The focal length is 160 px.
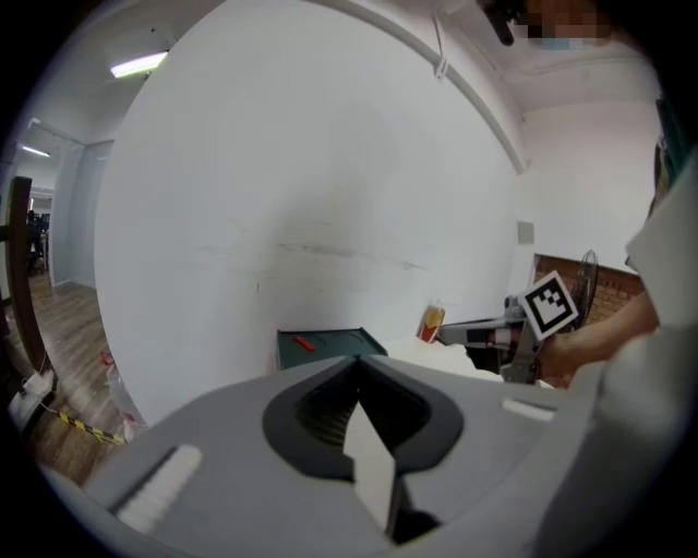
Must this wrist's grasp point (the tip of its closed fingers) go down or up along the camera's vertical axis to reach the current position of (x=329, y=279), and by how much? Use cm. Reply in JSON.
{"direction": "up", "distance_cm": 5.2}

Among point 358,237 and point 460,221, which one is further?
point 460,221

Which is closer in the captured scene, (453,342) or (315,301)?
(453,342)

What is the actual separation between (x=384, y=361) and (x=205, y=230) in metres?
0.43

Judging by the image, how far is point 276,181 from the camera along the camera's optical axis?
1.086ft

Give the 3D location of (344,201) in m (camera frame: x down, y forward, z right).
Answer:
(-0.204, 0.407, -0.017)

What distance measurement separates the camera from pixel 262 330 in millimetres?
392

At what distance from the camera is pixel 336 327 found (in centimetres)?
48.0

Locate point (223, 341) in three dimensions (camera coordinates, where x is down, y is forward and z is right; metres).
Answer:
(0.164, 0.351, -0.332)

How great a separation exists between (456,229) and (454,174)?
0.23m

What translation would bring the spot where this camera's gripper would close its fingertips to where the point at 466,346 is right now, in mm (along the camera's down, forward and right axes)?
(42, 86, 156)

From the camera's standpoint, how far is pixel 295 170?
34.1cm

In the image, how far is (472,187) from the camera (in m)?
0.62

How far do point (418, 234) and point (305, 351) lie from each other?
0.49m

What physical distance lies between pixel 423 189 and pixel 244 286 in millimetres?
621

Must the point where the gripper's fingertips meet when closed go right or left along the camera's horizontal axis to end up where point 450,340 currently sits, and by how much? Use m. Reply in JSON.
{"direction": "right", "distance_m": 0.142}

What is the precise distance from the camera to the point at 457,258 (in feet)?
2.16

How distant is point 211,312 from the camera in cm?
32.8

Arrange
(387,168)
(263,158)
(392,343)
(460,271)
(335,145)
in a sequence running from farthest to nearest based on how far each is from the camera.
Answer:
1. (460,271)
2. (392,343)
3. (387,168)
4. (335,145)
5. (263,158)

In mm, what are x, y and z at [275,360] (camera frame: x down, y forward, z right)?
(234, 421, -216)

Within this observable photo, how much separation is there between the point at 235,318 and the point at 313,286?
21.9cm

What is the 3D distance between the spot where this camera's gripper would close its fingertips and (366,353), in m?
0.29

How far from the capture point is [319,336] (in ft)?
1.32

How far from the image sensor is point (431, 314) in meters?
0.61

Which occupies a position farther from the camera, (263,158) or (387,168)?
(387,168)

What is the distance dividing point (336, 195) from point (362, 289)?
27.3 centimetres

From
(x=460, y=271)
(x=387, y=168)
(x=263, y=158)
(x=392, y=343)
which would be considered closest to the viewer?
(x=263, y=158)
